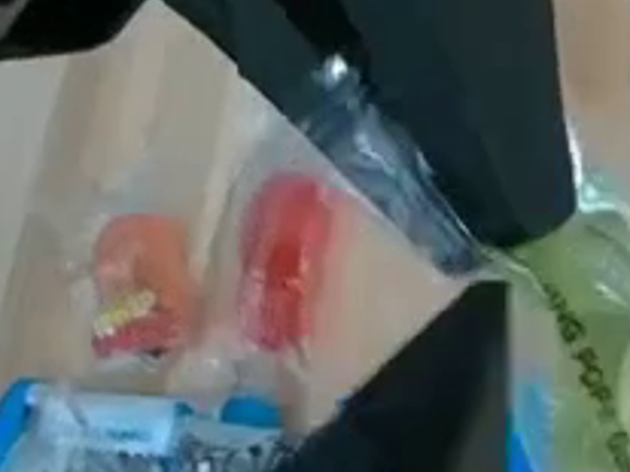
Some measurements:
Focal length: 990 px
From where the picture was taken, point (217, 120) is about 0.28 m away.
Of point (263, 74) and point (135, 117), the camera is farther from point (135, 117).
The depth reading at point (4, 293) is 0.31 m.
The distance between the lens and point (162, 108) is 0.30 m.
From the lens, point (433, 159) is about 0.11 m away.
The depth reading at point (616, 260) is 0.11 m.
